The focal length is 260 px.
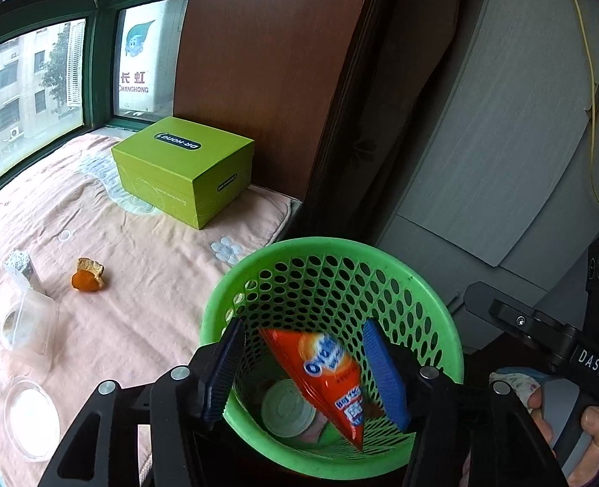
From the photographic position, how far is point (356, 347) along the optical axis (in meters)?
0.41

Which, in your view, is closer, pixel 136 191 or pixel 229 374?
pixel 229 374

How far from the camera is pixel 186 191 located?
31.3 centimetres

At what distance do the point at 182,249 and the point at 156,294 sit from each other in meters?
0.08

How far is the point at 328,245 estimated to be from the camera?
33.0 centimetres

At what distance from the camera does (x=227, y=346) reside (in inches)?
3.50

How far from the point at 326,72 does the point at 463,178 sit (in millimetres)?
428

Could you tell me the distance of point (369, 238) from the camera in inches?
31.61

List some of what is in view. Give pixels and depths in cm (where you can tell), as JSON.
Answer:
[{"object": "grey cabinet", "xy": [493, 137], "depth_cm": 44.4}, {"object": "clear round lid", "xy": [33, 418]}, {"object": "grey-white block", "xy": [20, 265]}, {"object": "green cardboard box", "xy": [184, 176], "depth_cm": 29.9}, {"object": "green perforated trash basket", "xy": [438, 308], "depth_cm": 27.7}, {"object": "orange snack wrapper", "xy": [327, 371]}]

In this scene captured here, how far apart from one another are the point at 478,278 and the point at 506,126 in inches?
18.68

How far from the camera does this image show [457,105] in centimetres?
44.3

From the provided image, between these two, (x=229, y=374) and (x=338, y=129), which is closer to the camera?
(x=229, y=374)

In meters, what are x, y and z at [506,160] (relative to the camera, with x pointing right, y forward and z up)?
(0.490, 0.457, 0.207)

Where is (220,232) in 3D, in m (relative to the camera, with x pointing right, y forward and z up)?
(-0.114, 0.365, 0.017)

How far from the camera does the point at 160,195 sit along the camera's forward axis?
0.35 metres

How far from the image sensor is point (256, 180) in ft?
1.53

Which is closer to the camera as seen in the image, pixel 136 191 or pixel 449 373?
pixel 449 373

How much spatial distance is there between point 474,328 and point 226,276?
102.1 cm
